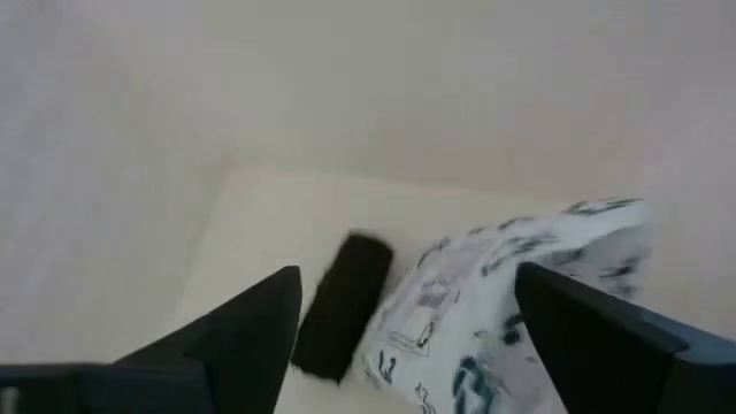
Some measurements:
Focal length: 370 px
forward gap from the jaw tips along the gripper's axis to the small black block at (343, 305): 146 millimeters
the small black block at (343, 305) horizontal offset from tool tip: 32 millimeters to the left
